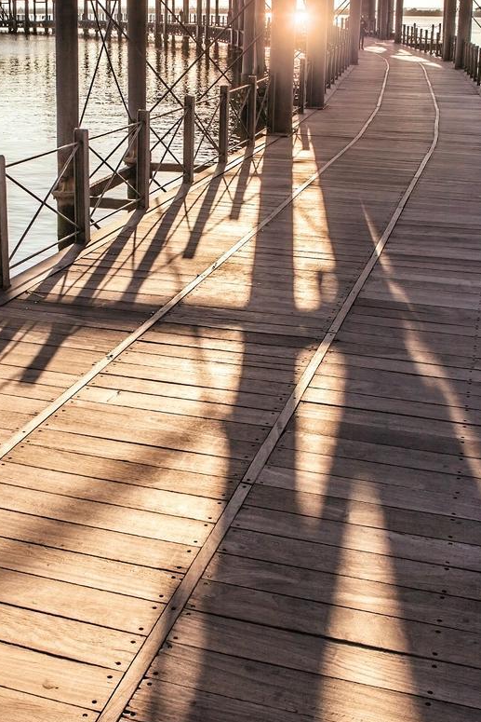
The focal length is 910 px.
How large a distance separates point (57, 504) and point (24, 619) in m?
0.95

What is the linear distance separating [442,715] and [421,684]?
170mm

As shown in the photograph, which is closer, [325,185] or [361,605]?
[361,605]

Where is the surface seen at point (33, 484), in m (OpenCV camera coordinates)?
(-1.15, 0.68, 5.12)

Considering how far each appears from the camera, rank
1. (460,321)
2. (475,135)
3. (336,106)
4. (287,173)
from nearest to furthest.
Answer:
(460,321) → (287,173) → (475,135) → (336,106)

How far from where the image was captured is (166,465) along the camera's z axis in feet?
17.8

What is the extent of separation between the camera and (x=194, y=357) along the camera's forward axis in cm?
707

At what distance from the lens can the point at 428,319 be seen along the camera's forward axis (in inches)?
318

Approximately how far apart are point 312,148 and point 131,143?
14.6 feet

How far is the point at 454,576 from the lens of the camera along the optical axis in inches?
180

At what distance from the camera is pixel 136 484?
519cm

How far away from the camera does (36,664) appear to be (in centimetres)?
382

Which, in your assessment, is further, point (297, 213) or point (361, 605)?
point (297, 213)

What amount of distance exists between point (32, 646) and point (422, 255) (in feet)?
23.5

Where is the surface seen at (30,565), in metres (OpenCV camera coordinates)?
(-1.00, 0.96, 4.41)

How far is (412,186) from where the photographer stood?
1380cm

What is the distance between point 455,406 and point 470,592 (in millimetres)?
2107

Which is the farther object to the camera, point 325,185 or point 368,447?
point 325,185

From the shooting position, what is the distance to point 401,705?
3745 mm

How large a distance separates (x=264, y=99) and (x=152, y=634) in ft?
55.0

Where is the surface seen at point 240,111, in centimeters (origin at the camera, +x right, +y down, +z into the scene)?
(1, -582, 2087)

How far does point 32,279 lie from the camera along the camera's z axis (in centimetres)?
874

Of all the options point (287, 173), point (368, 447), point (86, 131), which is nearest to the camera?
point (368, 447)
